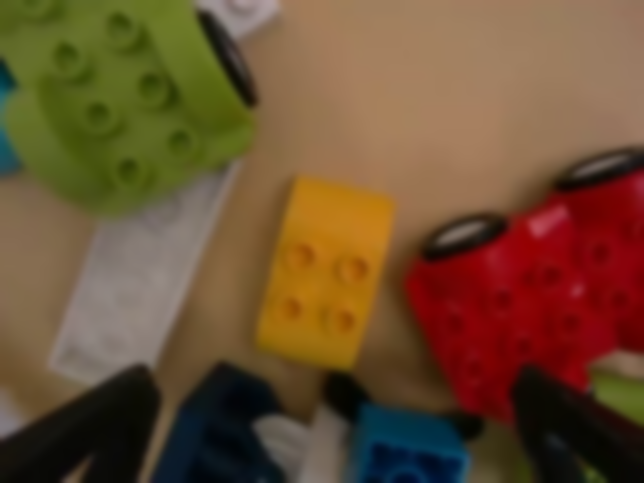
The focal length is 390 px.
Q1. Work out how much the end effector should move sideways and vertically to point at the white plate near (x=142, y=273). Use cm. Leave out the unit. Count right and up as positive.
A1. -6.2, +0.9

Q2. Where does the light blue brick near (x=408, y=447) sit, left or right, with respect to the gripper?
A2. right

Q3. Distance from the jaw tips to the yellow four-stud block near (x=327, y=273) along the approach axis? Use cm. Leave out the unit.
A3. 3.3

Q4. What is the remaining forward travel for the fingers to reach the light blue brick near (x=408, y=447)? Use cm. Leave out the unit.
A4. 0.6

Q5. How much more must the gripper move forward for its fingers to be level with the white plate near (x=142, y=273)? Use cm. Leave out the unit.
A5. 4.0

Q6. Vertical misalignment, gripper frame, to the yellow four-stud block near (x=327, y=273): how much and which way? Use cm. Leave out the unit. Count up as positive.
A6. +1.3

